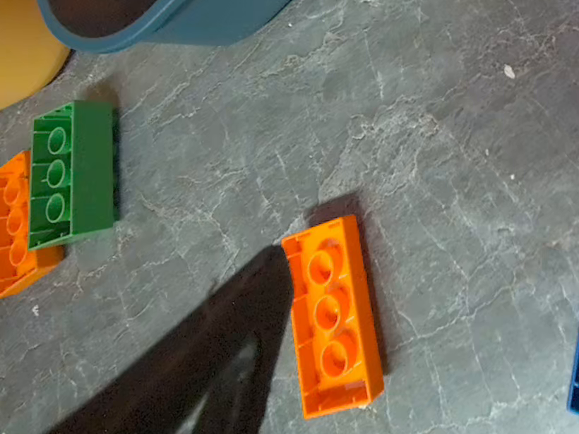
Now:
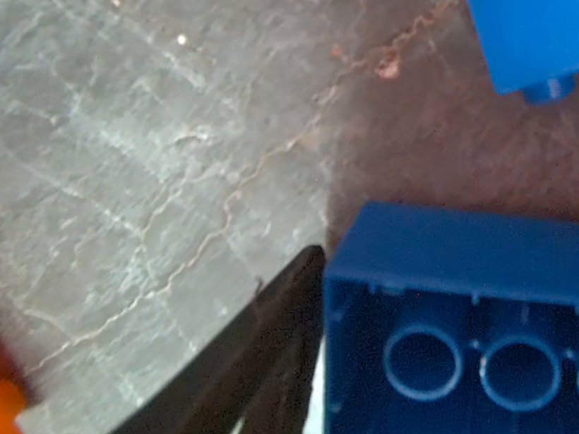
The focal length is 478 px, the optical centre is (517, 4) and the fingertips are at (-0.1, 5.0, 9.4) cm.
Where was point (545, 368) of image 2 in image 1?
out of view
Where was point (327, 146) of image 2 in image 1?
[573, 248]
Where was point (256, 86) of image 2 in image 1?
[543, 207]
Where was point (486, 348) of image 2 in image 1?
out of view
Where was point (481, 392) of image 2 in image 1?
out of view
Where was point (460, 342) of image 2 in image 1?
out of view
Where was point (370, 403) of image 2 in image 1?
out of view
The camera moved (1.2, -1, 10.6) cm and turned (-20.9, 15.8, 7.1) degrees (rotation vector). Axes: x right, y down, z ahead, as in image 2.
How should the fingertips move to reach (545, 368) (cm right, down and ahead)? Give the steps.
In image 1: out of view, so can't triangulate
Depth by eye: about 8.0 cm
Right of the camera: about 0.5 cm
Down from the camera: about 5.7 cm
From the fingertips = (right, down, depth) - fingertips = (0.5, 5.7, 8.0) - (-0.1, 5.0, 9.4) = (0.6, 0.7, -1.4) cm
Between the fingers? yes
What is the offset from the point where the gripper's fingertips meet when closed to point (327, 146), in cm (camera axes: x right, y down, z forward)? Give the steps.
In image 1: (573, 248)
Lens distortion: small
With the camera's turn undone = (573, 248) rotated by (20.9, -15.8, -7.1) degrees = (457, 55)
Parallax in x = 457 - 327 = 130 px
Pixels from centre = 457 - 517 = -60 px
Depth = (focal length * move right - pixels from centre * move ahead) / parallax = (478 * 1.2 - (-60) * 10.6) / 130 = (573.6 - (-636)) / 130 = 1209.6 / 130 = 9.3 cm
Right of the camera: about -3.7 cm
Down from the camera: about 2.6 cm
From the fingertips = (right, down, depth) - fingertips = (-3.7, 2.6, 9.3) - (-0.1, 5.0, 9.4) = (-3.6, -2.4, -0.1) cm
Between the fingers? no
